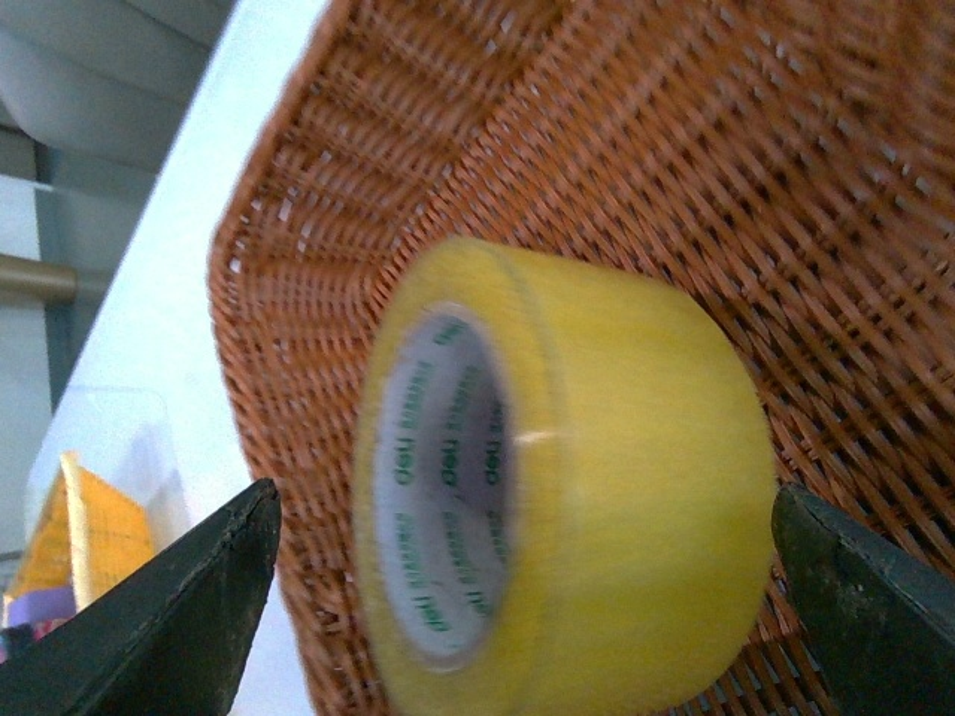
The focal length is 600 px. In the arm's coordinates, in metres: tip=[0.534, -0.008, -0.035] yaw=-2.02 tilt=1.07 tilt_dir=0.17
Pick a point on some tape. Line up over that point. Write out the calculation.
Tape: pixel (567, 479)
Where the gripper would land: (524, 497)
Gap right in the picture ≈ 0.010 m
Gap up in the picture ≈ 0.003 m
Picture right, in the arm's axes = (cos(yaw), sin(yaw)) = (cos(-2.02), sin(-2.02)) = (-0.434, -0.901)
Picture up, in the arm's axes = (-sin(yaw), cos(yaw)) = (0.901, -0.434)
Move = gap right × picture right + gap up × picture up = 0.010 × (-0.434, -0.901) + 0.003 × (0.901, -0.434) = (-0.002, -0.010) m
Target = tip + move = (0.534, -0.008) + (-0.002, -0.010) = (0.532, -0.018) m
Distance to move = √((-0.002)² + (-0.010)²) = 0.010 m
Lined up before moving (within 0.02 m)? 0.010 < 0.02, so yes
